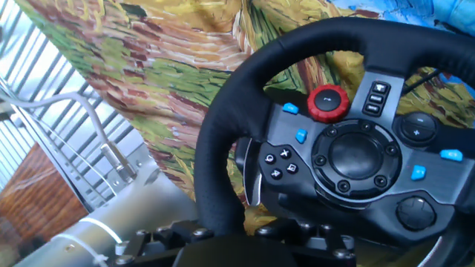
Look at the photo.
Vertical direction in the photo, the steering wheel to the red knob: up.
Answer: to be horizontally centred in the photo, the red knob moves left.
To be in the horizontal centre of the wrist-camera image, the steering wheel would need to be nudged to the left.
